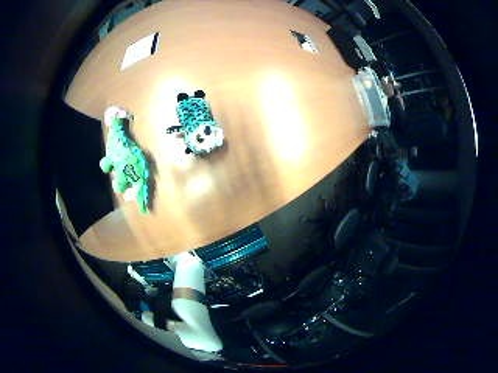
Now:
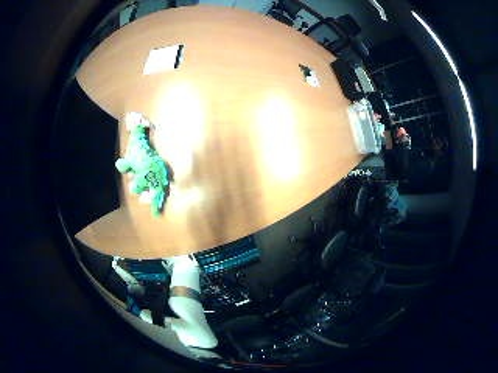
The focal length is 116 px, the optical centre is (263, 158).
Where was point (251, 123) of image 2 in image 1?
[241, 94]
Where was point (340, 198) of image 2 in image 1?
[349, 174]
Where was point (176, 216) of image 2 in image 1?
[167, 211]
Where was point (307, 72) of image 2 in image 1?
[302, 38]
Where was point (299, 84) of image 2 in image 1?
[294, 52]
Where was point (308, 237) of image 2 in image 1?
[320, 216]
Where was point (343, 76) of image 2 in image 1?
[342, 44]
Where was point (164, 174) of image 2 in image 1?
[142, 166]
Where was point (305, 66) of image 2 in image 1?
[299, 32]
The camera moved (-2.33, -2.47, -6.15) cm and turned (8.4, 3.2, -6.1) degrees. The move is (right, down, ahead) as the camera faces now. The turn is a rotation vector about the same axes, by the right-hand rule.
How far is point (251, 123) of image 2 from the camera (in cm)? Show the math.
Same point in image 1: (241, 94)
Lens distortion: too large to triangulate
Depth ~ 39.7 cm
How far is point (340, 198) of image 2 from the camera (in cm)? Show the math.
Same point in image 1: (349, 174)
Lens distortion: too large to triangulate
Depth ~ 196.8 cm
